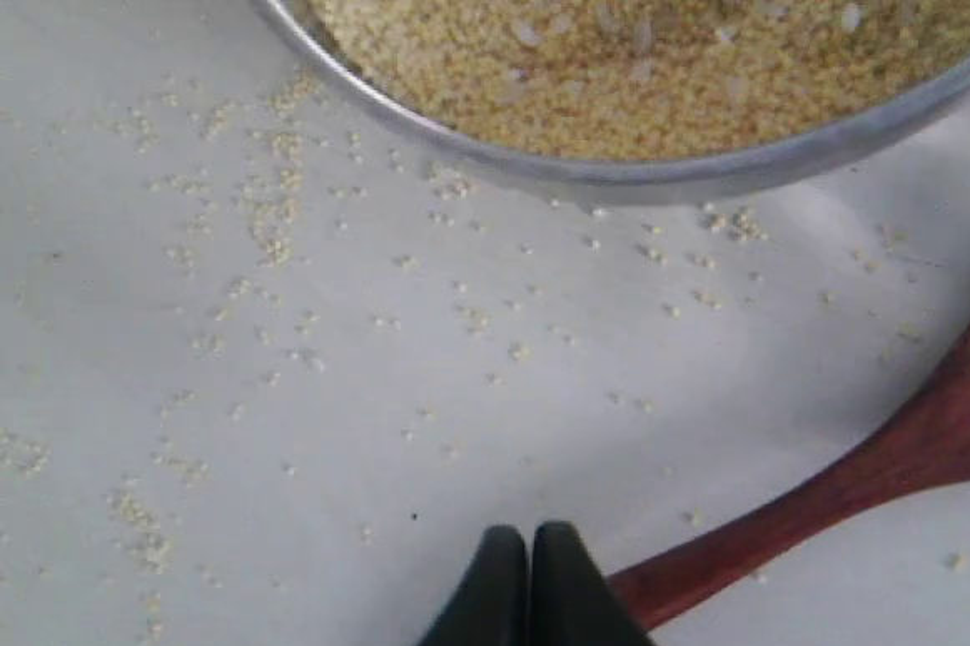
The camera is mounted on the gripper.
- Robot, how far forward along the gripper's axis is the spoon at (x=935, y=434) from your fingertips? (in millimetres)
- That'd be 31 millimetres.
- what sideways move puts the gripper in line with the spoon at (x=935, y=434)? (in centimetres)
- Best guess: 7.3 centimetres to the right.
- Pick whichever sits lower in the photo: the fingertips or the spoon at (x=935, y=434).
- The fingertips are lower in the photo.
